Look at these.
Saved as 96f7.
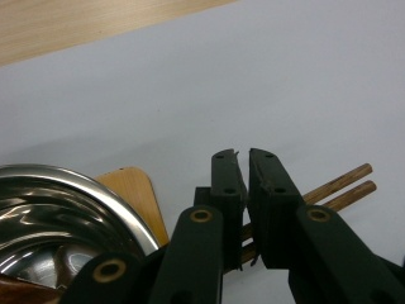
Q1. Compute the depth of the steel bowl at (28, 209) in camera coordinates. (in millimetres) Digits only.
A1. 126

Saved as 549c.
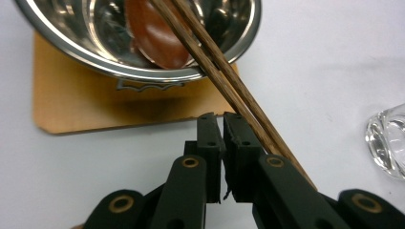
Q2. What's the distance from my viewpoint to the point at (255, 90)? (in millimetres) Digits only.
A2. 174

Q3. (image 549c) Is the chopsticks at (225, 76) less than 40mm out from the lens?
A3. no

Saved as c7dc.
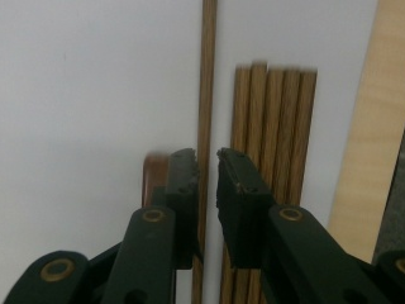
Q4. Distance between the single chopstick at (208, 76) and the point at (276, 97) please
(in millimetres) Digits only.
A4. 34

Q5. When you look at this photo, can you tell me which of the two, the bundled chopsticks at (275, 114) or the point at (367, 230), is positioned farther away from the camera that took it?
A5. point at (367, 230)

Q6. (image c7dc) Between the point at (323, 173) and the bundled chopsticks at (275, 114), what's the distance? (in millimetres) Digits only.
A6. 40

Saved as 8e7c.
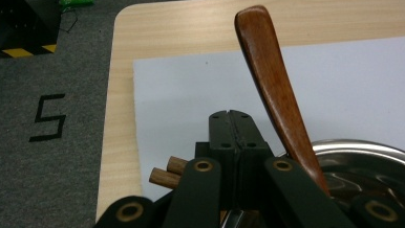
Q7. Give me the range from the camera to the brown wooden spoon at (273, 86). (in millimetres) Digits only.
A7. 100

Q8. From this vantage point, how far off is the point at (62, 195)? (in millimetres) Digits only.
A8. 781

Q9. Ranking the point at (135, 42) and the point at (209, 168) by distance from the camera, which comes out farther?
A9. point at (135, 42)

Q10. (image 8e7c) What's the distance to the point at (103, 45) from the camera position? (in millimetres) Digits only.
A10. 1055

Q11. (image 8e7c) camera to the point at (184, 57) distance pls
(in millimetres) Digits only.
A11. 197

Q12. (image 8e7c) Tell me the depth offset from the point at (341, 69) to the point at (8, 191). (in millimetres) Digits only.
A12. 606

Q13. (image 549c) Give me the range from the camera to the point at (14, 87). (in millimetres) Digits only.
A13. 126

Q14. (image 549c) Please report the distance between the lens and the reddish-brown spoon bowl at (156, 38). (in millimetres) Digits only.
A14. 137

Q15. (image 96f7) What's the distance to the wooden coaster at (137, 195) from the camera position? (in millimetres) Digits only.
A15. 160

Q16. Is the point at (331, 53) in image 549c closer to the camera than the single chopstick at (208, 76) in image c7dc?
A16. no

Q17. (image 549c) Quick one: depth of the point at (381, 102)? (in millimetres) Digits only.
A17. 213

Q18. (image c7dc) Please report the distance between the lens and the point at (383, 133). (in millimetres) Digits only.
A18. 159

